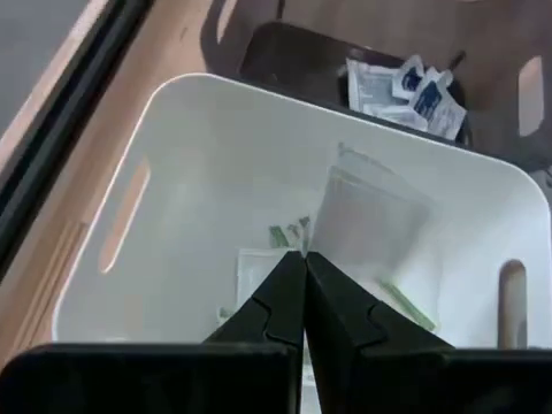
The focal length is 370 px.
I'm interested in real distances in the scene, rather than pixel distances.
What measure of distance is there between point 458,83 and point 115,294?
284 millimetres

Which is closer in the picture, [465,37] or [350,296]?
[350,296]

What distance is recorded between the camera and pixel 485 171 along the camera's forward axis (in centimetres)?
18.5

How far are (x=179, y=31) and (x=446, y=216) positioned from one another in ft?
0.763

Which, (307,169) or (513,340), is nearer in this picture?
(513,340)

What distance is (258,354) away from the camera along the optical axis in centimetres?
3.4

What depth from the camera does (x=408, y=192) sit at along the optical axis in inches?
8.22

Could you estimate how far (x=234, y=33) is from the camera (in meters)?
0.240

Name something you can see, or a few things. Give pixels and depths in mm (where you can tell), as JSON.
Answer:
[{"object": "packet", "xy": [365, 219]}, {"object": "white bin", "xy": [191, 197], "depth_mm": 233}]

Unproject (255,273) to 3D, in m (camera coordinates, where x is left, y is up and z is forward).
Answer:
(0.012, -0.039, 0.217)

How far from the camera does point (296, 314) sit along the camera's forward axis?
2.72 inches

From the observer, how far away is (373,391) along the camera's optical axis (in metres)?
0.055

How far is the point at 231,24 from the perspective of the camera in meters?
0.229

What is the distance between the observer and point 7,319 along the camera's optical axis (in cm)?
19.9

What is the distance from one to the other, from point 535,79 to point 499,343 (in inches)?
6.29

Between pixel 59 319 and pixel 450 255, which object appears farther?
pixel 450 255

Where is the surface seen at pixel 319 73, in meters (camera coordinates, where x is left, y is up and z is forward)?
(-0.033, 0.103, 0.288)

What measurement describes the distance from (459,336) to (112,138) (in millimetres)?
245
